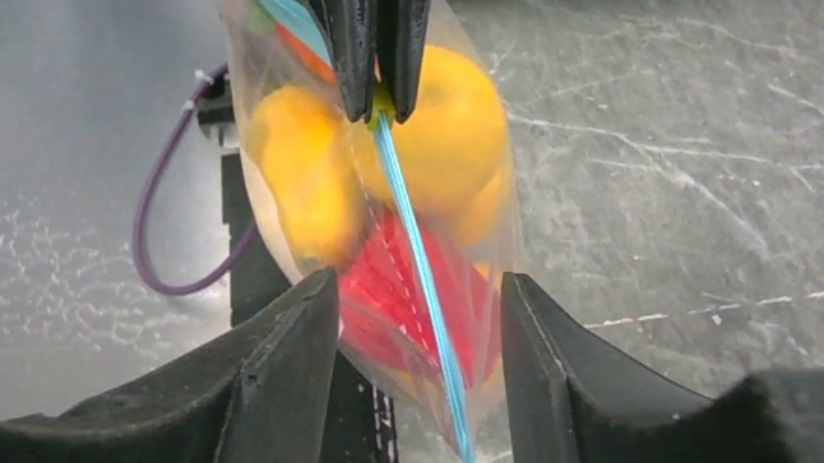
**Measure longest side of the round yellow-orange fruit @ x=293, y=134. Answer in a sentence.**
Tip to tip, the round yellow-orange fruit @ x=293, y=134 measures about 62 mm.

